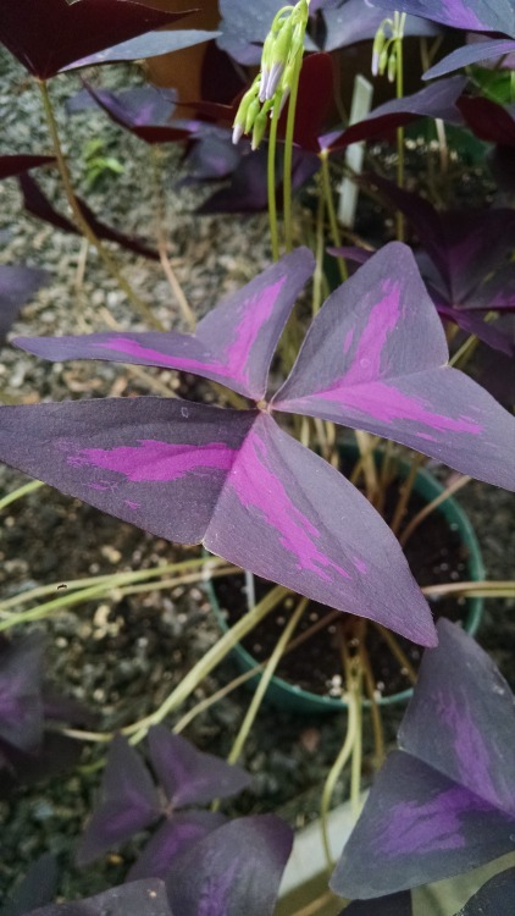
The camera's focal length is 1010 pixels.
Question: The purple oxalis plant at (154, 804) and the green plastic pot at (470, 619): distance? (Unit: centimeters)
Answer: 21.2 cm.

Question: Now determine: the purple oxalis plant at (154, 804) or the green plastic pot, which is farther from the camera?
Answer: The green plastic pot.

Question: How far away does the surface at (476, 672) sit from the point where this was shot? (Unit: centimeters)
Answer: 40.2 cm.

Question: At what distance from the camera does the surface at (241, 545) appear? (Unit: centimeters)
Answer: 30.1 cm.

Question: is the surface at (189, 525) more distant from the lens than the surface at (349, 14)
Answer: Nope.

